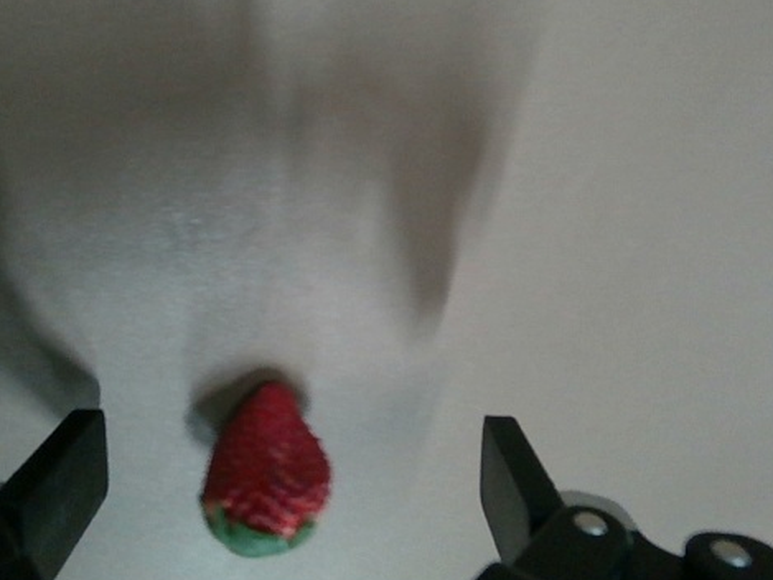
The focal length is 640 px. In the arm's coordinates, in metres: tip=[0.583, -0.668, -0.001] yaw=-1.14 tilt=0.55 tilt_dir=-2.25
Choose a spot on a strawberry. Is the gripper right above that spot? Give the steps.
Strawberry: pixel (266, 493)
Going straight down, the gripper lands at: (294, 454)
Error right in the picture ≈ -0.010 m
Error up in the picture ≈ 0.010 m (as if seen from straight overhead; perspective puts the point's pixel below the landing spot)
Picture right, in the arm's axes = (cos(yaw), sin(yaw)) = (cos(-1.14), sin(-1.14)) = (0.418, -0.909)
Picture up, in the arm's axes = (-sin(yaw), cos(yaw)) = (0.909, 0.418)
Move = error right · picture right + error up · picture up = -0.010 · (0.418, -0.909) + 0.010 · (0.909, 0.418) = (0.005, 0.013) m
Target = tip + move = (0.583, -0.668) + (0.005, 0.013) = (0.588, -0.655) m
Distance to move = √(0.005² + 0.013²) = 0.014 m
Lined up (within 0.02 m)? 0.014 < 0.02, so yes
